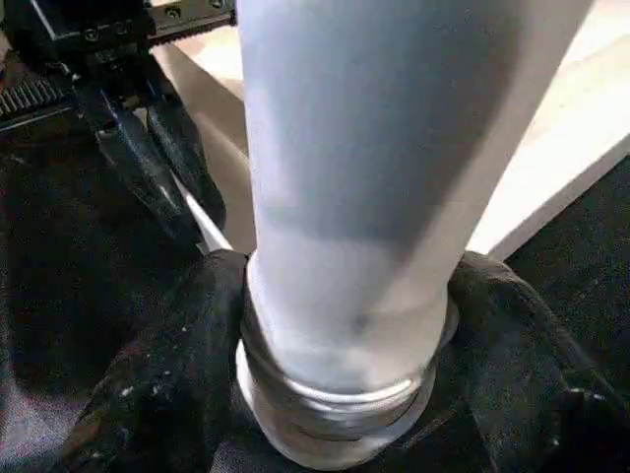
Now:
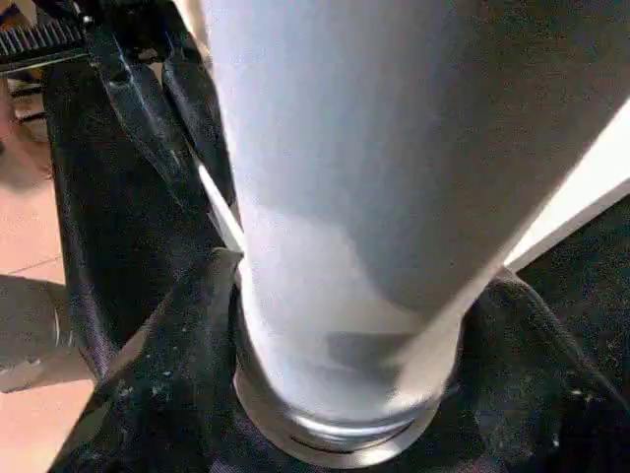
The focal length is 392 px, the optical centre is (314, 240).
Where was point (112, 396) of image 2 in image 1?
on the gripper
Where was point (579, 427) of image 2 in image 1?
on the gripper
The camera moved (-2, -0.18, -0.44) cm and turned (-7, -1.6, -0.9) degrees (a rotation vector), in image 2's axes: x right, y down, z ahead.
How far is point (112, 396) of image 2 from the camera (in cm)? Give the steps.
Match in image 1: it moves with the camera, so can't triangulate
Depth by eye ≈ 6.0 cm
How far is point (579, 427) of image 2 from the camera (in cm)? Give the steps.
Match in image 1: it moves with the camera, so can't triangulate
Depth by eye ≈ 6.0 cm
